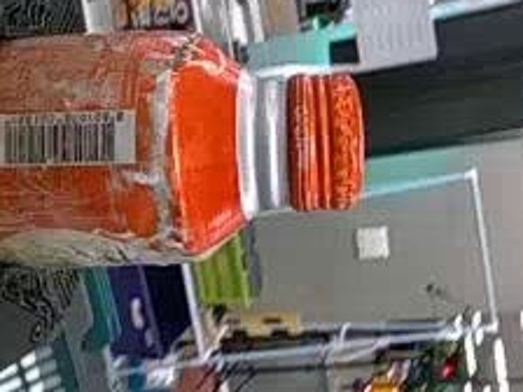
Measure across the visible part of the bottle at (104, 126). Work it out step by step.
Actual size: about 6.0 cm
Endpoints: (101, 36), (109, 262)
Size in the image = sqrt((109 - 101)^2 + (262 - 36)^2) = 226 px
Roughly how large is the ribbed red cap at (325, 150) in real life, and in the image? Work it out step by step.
Actual size: about 3.6 cm
Endpoints: (325, 75), (325, 208)
Size in the image = 208 - 75 = 133 px
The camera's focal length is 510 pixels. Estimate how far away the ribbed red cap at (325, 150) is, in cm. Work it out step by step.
Distance from the camera = focal length * actual size / size in the image = 510 * 3.6 / 133 = 13.8 cm
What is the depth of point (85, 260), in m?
0.136
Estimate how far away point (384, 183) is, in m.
2.081
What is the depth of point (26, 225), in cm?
12.8
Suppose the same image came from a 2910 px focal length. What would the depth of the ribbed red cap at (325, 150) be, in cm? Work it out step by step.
Distance from the camera = focal length * actual size / size in the image = 2910 * 3.6 / 133 = 78.8 cm
